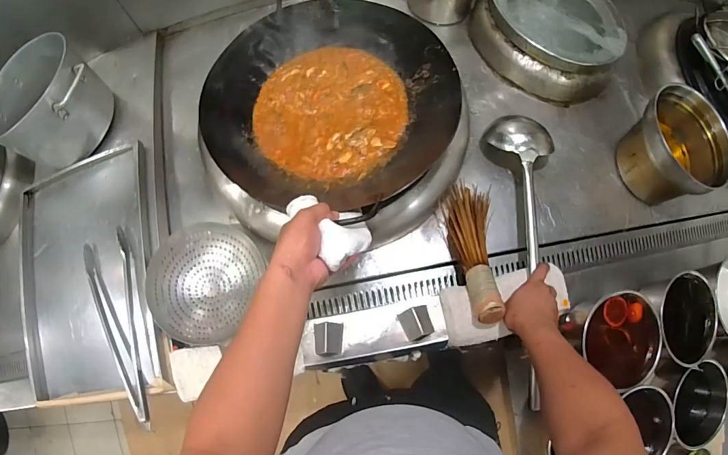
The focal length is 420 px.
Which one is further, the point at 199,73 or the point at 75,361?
the point at 199,73

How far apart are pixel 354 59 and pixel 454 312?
512mm

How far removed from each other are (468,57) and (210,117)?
0.631 metres

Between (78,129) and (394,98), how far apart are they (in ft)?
2.240

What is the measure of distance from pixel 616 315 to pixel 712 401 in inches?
14.67

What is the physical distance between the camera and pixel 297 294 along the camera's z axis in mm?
510

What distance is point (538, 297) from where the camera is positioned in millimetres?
655

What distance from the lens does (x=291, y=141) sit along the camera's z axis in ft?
2.425

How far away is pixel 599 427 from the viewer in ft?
1.195

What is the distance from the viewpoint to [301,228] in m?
0.543

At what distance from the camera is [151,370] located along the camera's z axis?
0.701 m

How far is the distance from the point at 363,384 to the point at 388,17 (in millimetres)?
1153

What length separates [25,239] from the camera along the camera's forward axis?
0.797 metres

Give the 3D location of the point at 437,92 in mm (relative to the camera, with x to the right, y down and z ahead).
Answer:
(129, -242, 714)

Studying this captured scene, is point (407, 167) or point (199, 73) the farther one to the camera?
point (199, 73)

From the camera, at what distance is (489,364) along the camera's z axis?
4.915 feet

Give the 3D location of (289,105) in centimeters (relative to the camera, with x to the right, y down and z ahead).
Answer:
(-13.8, -23.3, 76.4)

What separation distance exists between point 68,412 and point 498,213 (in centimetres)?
189.0

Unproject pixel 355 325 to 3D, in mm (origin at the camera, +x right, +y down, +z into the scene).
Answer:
(-15, 174, 730)

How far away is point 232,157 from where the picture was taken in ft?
2.250
